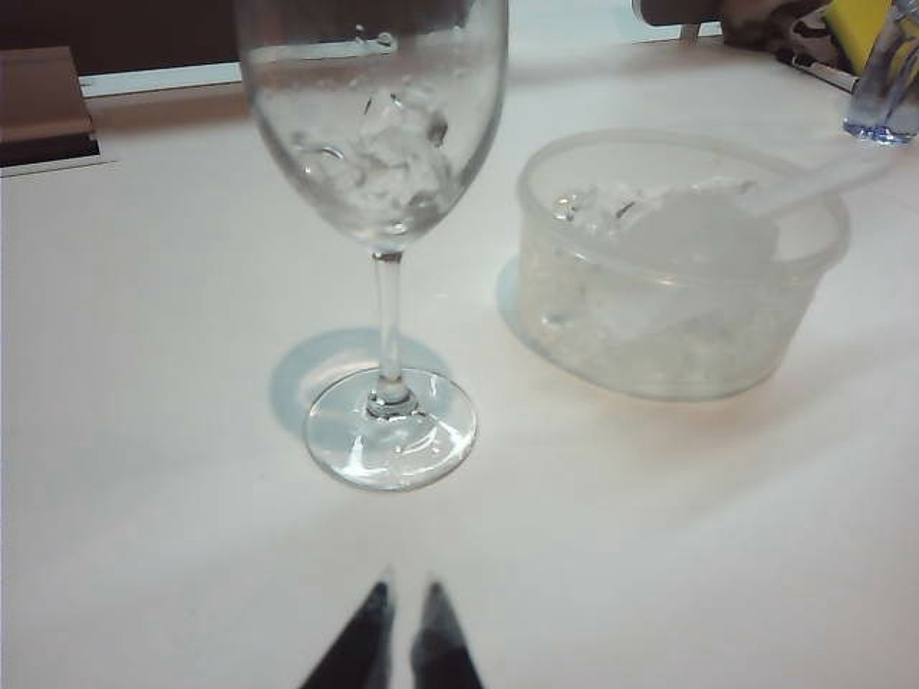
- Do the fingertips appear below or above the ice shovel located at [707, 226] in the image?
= Below.
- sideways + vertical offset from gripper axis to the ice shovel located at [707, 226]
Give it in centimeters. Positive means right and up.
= 12.9, -3.0
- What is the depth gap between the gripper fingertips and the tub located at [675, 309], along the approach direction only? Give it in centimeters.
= 18.4
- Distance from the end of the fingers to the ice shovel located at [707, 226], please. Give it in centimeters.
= 29.4
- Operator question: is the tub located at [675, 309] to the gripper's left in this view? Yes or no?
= No.
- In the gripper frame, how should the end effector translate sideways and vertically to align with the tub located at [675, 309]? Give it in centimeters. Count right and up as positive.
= 9.3, -4.0
